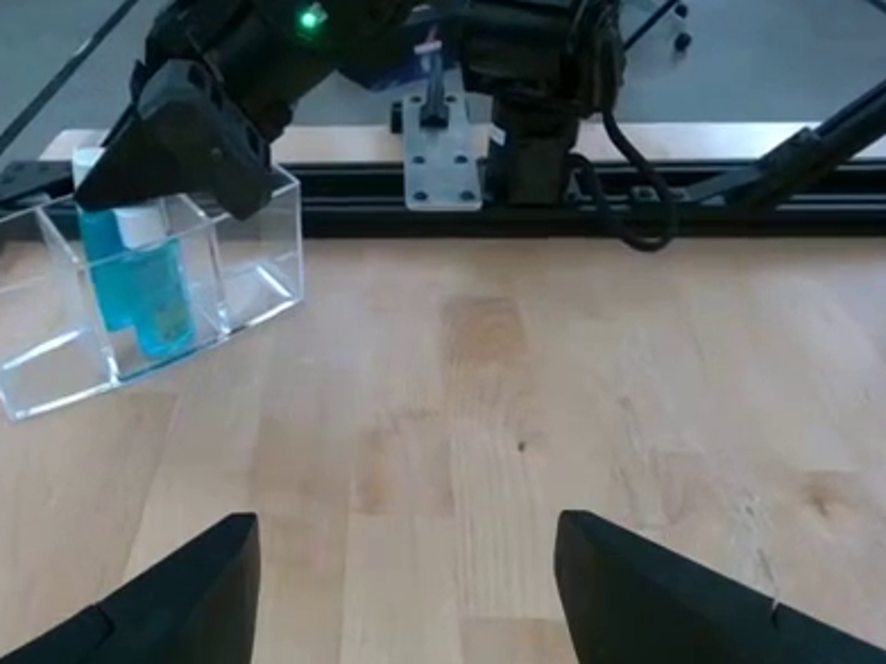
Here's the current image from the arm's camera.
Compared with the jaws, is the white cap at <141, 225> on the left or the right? left
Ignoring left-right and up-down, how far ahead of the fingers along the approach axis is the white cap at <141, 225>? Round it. approx. 27 cm
